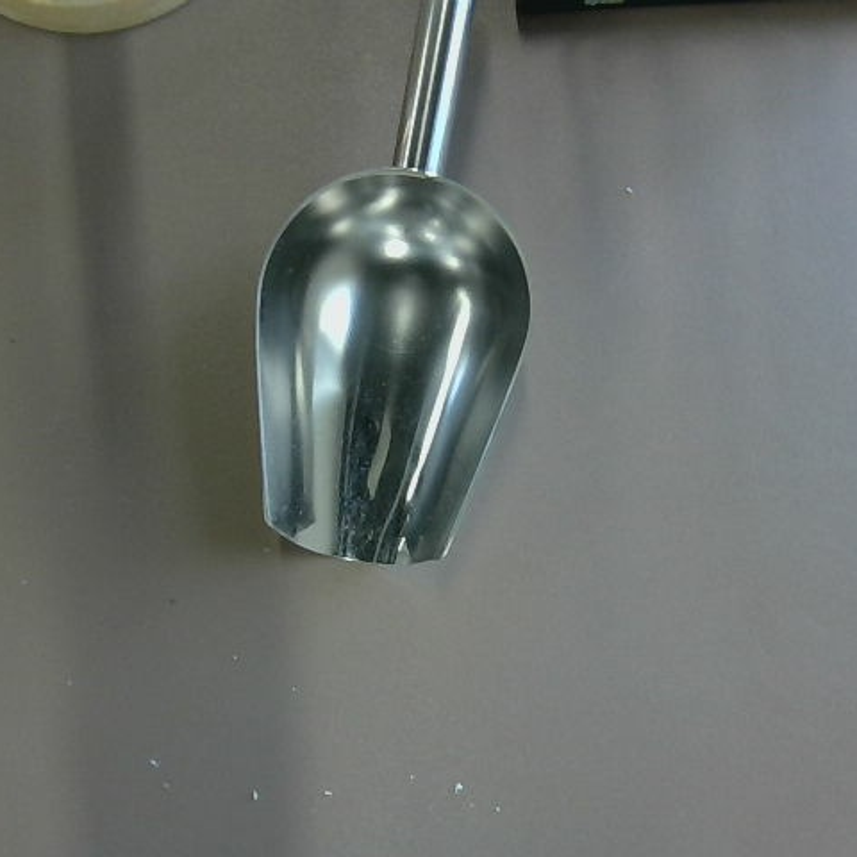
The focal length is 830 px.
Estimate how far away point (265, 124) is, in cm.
33.1
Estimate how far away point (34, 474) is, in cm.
33.1
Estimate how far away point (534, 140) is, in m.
0.33
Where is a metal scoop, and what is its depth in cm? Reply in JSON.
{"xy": [390, 411], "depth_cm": 30.4}
